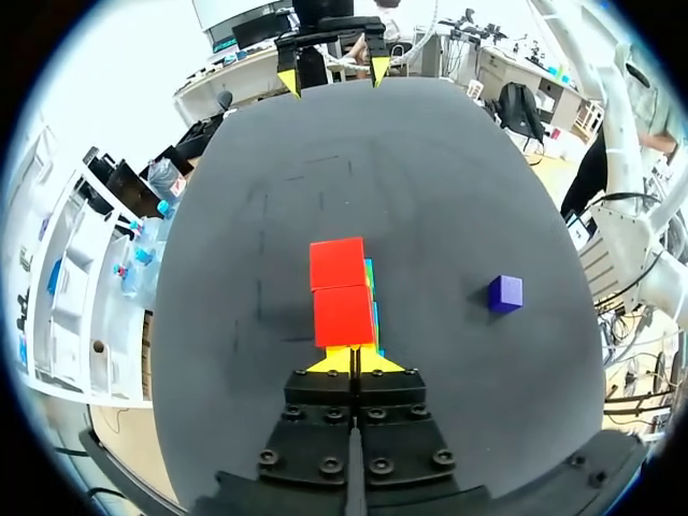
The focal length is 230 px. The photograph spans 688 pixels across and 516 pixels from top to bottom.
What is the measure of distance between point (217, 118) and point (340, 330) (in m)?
2.629

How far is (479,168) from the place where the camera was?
303 mm

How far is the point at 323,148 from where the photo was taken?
348mm

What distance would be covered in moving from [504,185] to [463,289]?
20.0 centimetres

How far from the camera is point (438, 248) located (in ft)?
0.827

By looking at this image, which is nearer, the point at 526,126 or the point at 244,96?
the point at 526,126

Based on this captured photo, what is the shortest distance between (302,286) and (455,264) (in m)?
0.175

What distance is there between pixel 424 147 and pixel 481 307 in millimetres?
267

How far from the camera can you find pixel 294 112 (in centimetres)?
42.8

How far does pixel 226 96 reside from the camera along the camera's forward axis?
1.121 m

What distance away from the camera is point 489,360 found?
193 mm

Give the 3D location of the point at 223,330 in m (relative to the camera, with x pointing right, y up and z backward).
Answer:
(-0.160, -0.083, -0.234)

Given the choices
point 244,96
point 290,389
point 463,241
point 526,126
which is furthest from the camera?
point 244,96

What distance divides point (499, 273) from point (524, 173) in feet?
0.736

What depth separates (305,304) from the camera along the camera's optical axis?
0.240 meters

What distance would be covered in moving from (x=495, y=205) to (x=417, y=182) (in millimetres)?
119

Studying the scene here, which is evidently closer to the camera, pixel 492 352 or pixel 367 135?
pixel 492 352

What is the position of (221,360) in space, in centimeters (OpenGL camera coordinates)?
(-15.7, -11.6, -21.8)

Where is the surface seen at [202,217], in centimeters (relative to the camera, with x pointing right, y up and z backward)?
(-25.7, 7.7, -31.7)

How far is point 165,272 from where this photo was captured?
280 millimetres

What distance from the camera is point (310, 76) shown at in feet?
5.403

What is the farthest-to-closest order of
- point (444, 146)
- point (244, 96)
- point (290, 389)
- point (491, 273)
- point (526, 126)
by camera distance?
1. point (244, 96)
2. point (526, 126)
3. point (444, 146)
4. point (491, 273)
5. point (290, 389)

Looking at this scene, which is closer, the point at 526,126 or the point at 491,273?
the point at 491,273
